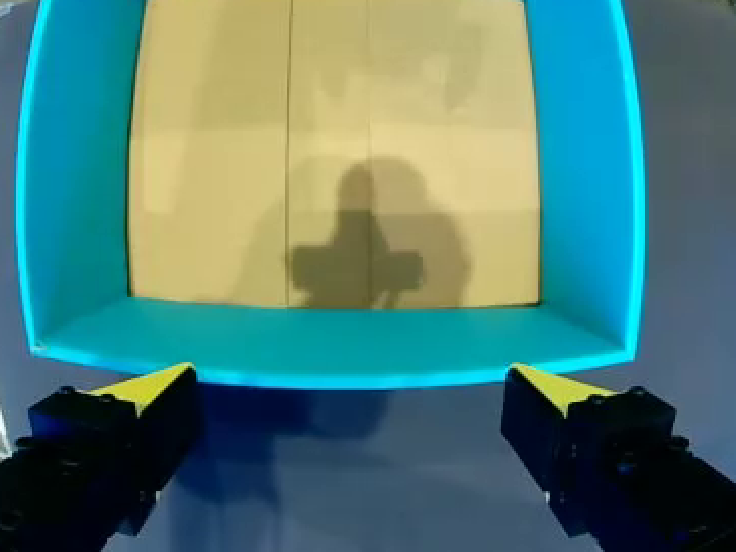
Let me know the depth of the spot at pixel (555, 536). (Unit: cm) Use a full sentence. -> The camera sees the spot at pixel (555, 536) at a depth of 40.5 centimetres.
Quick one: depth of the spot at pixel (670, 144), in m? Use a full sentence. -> From the lens, the spot at pixel (670, 144) is about 0.340 metres away.
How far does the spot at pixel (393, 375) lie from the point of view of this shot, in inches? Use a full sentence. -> Relative to the camera, the spot at pixel (393, 375) sits at a depth of 8.6 inches.
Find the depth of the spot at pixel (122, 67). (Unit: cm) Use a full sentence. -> Along the camera's viewing axis, the spot at pixel (122, 67) is 28.7 centimetres out.
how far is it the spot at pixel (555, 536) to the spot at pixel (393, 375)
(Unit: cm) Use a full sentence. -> In the real scene, the spot at pixel (555, 536) and the spot at pixel (393, 375) are separated by 38.5 centimetres, point to point.
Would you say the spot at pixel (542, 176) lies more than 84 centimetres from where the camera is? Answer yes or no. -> No.
